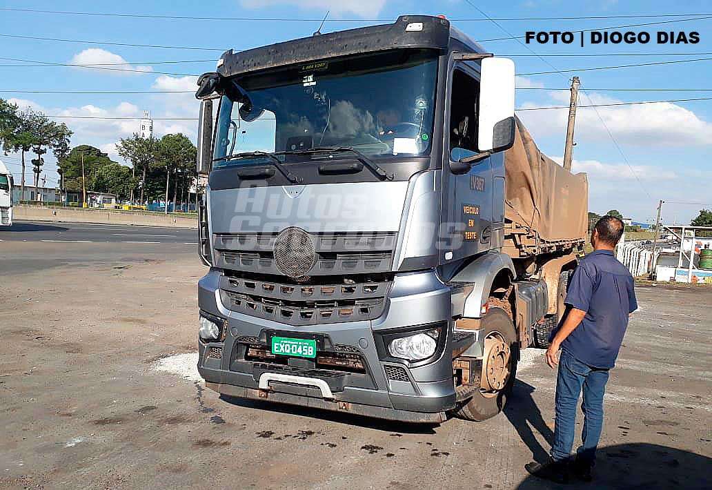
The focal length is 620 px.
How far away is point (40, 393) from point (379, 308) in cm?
388

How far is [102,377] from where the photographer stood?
677 cm

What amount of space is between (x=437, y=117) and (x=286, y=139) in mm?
1246

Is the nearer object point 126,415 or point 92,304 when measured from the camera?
point 126,415

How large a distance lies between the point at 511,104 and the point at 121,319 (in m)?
7.88

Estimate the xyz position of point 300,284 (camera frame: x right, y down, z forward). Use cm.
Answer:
(-41, 29, 456)

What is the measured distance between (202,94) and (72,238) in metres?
25.7

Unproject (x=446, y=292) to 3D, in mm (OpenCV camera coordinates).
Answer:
(637, 332, 4336)

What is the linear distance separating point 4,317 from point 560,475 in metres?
9.01

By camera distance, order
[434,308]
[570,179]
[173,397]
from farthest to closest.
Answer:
[570,179], [173,397], [434,308]

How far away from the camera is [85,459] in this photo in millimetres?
4469

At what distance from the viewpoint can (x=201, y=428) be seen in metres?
5.18

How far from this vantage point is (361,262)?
438 cm

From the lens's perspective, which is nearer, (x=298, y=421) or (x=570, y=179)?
(x=298, y=421)

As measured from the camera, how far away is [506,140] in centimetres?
458

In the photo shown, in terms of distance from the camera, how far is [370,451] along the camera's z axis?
4.70 m

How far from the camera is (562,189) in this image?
369 inches

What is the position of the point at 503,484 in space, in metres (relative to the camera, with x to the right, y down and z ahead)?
(0.99, 1.61, 4.17)

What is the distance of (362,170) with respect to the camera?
438 cm

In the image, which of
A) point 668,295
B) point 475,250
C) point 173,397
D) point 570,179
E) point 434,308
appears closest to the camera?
point 434,308

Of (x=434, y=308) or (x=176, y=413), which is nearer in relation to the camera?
(x=434, y=308)

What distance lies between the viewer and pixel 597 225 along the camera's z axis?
14.6ft

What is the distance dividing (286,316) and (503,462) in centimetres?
193
